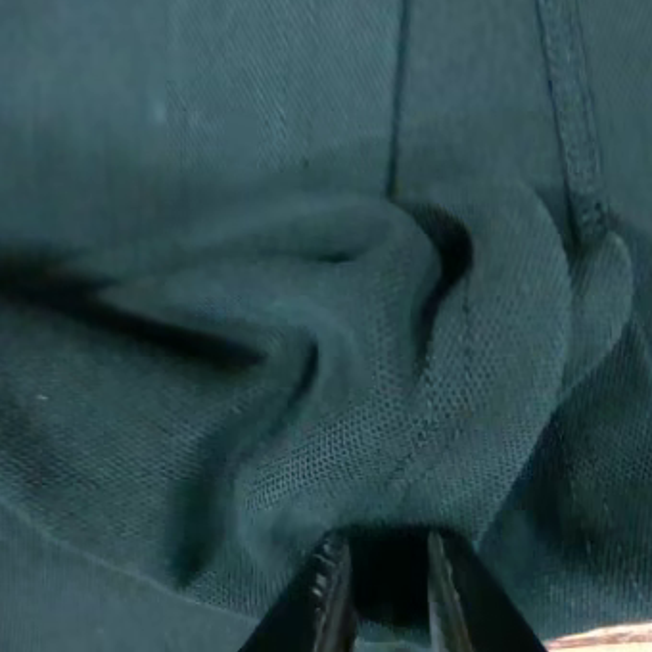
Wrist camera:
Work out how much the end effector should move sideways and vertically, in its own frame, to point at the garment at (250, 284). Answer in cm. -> left 2.7 cm / up 3.3 cm
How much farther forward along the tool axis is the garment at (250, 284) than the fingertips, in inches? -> 1.2 in
